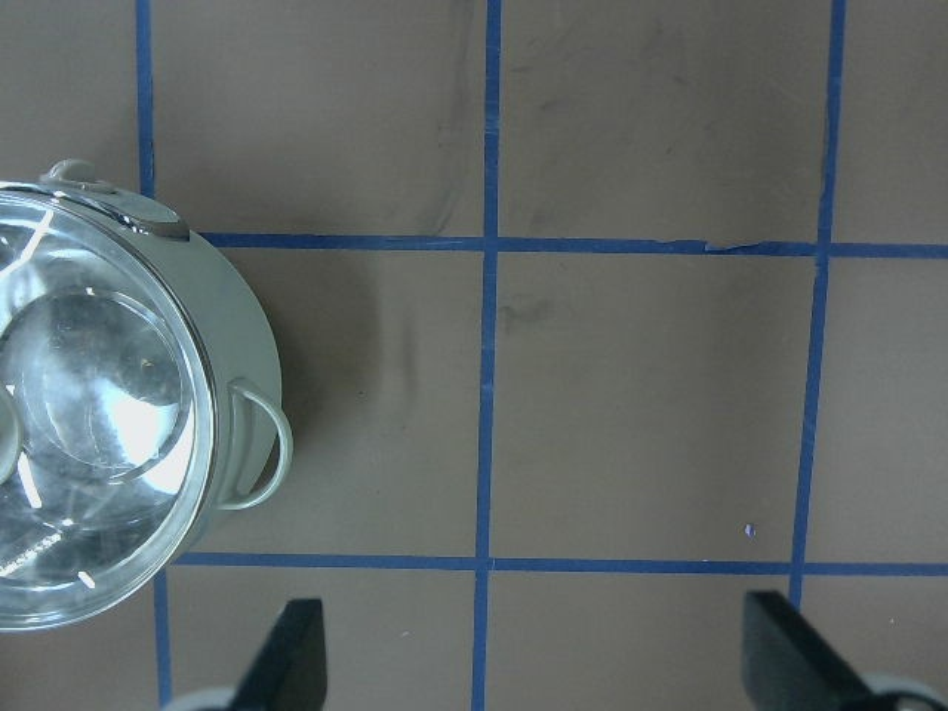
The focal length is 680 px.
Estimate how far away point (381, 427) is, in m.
0.505
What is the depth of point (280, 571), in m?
0.518
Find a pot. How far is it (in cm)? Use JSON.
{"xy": [142, 421], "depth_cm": 45.1}
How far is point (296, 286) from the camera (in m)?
0.491
